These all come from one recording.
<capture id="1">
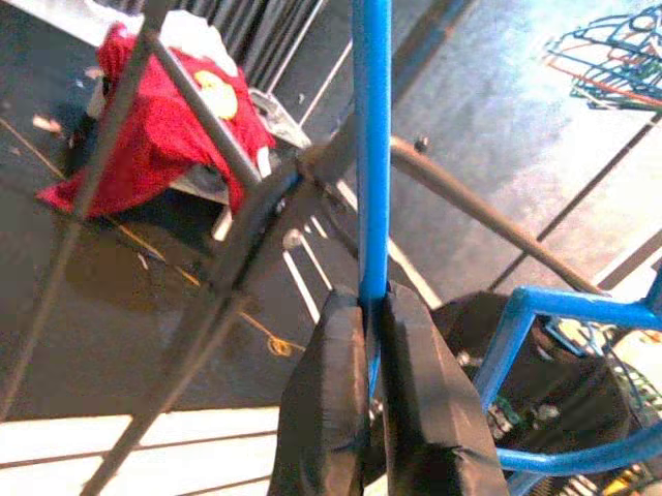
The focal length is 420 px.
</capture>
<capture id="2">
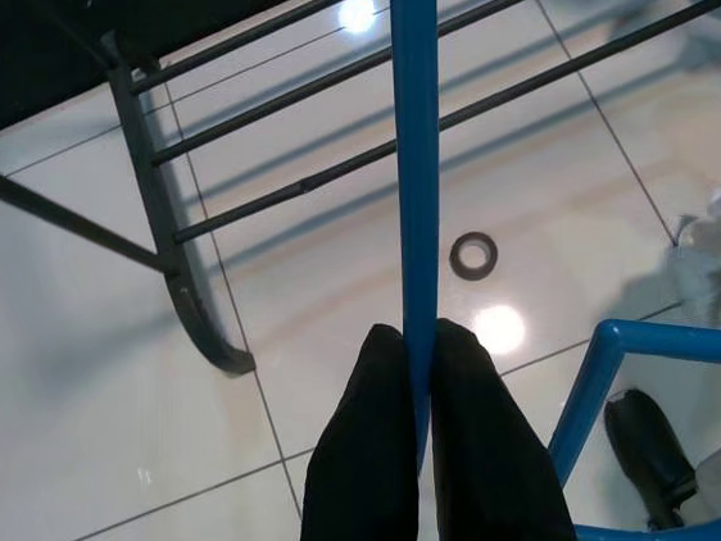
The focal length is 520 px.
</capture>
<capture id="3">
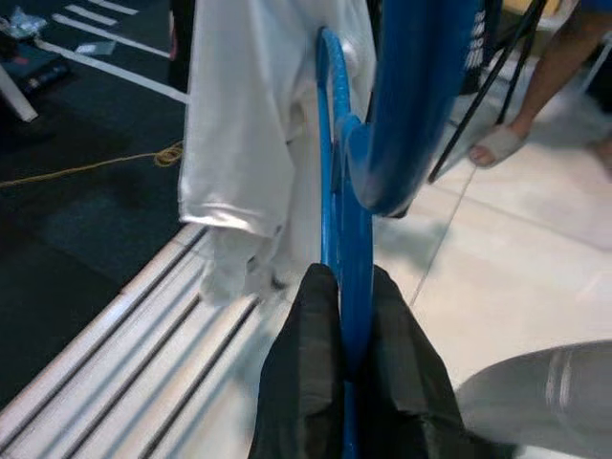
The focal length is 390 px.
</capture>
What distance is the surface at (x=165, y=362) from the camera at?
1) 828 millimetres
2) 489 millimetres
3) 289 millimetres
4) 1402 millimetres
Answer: 1)
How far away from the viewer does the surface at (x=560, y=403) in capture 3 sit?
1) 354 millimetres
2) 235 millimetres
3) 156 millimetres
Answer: 1)
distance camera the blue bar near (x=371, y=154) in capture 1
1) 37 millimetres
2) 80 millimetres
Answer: 2)
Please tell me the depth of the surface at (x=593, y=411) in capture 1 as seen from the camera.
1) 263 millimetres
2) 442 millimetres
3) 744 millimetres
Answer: 3)
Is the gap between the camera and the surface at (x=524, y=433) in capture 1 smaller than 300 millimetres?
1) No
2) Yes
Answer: 1)
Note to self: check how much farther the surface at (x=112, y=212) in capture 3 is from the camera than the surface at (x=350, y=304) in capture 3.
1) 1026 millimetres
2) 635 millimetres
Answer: 1)
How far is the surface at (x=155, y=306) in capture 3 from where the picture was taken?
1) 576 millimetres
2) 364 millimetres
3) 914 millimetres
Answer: 3)
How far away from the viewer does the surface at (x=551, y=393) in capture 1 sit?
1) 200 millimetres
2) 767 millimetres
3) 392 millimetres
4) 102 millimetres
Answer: 2)
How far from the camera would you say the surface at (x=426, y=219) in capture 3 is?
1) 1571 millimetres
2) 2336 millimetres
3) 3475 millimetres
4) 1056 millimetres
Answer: 4)
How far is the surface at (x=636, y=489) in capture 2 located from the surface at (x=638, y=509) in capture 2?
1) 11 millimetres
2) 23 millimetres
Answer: 2)
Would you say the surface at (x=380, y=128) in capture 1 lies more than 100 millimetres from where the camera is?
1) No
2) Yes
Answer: 1)
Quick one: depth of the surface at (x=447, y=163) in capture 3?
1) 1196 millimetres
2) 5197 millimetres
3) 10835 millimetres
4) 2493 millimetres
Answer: 1)
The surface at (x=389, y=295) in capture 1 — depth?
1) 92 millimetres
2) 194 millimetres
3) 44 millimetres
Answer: 1)
